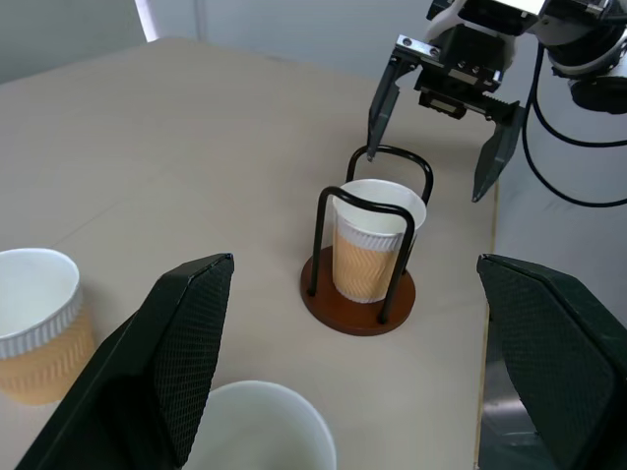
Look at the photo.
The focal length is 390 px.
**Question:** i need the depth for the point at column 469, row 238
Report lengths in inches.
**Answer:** 16.2 in from the camera.

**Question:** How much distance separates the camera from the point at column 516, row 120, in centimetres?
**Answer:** Approximately 26.8 cm.

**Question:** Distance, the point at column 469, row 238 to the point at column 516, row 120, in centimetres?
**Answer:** roughly 16.7 cm

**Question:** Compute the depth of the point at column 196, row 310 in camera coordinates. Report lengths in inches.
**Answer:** That's 3.0 in.

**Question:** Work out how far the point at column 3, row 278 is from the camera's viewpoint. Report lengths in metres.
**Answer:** I'd say 0.234 m.

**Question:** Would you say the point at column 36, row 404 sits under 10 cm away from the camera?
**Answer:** no

